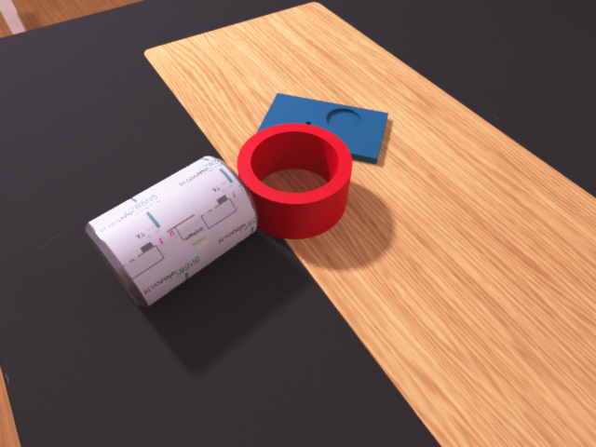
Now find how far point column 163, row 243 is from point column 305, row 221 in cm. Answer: 11.8 centimeters
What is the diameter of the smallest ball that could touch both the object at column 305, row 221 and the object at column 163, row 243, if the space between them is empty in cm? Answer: 0.8 centimeters
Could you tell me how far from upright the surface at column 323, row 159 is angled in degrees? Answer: 0°
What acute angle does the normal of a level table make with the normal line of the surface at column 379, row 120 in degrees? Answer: 0°
